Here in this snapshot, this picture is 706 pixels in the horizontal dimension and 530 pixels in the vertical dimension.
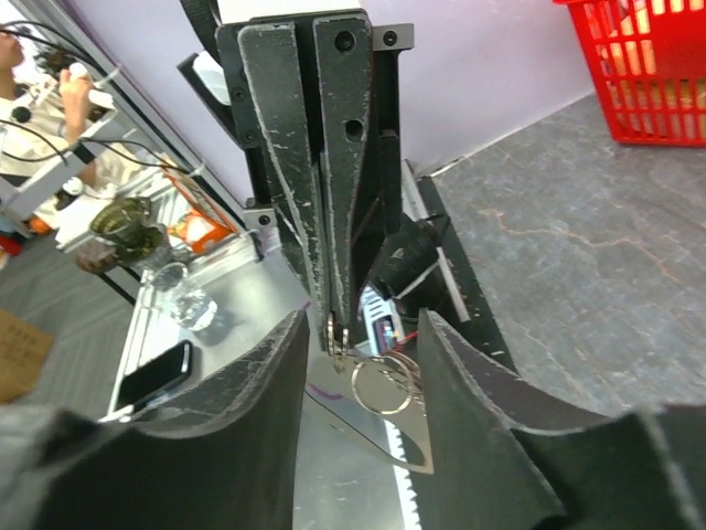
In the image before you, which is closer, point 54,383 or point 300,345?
point 300,345

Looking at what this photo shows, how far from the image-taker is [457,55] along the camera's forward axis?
2.294 ft

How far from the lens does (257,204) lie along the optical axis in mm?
236

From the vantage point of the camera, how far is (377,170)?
0.702 ft

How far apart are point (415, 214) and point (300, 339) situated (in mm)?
612

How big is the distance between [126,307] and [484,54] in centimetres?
250.7

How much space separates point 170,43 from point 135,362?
0.517m

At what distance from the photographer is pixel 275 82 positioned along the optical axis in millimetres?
179

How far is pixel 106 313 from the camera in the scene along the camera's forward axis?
9.010 ft

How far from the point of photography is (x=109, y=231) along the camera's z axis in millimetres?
871

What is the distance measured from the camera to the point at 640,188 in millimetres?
555

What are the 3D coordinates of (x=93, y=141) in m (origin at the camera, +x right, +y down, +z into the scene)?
(-0.365, -0.173, 0.678)

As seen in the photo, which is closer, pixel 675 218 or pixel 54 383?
pixel 675 218

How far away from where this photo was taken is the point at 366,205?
0.208 meters

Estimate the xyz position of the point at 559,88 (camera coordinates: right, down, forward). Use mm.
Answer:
(335, -285, 756)

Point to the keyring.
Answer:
(397, 370)

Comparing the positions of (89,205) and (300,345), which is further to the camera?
(89,205)

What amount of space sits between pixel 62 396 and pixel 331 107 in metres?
2.748
